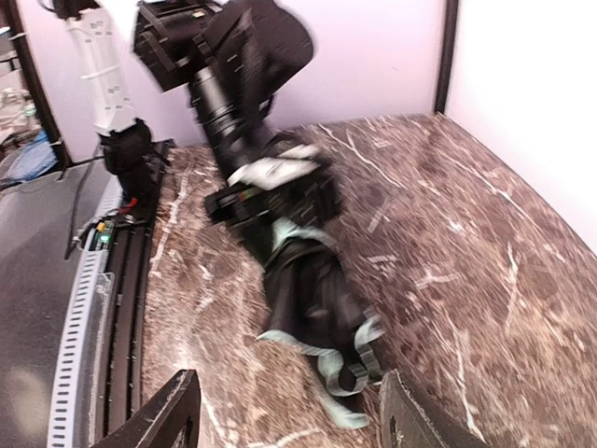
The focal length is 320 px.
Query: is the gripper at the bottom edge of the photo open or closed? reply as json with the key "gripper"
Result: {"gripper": "open"}
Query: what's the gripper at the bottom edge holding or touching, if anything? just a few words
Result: nothing
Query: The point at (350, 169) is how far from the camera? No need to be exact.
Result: 58 centimeters
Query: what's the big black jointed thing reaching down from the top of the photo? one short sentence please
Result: it's a robot arm.
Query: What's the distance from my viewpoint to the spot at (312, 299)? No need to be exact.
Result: 21 centimeters
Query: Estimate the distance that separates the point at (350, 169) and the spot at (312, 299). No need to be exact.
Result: 41 centimeters
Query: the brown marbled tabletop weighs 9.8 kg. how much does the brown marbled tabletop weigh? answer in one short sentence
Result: it weighs 9.8 kg.
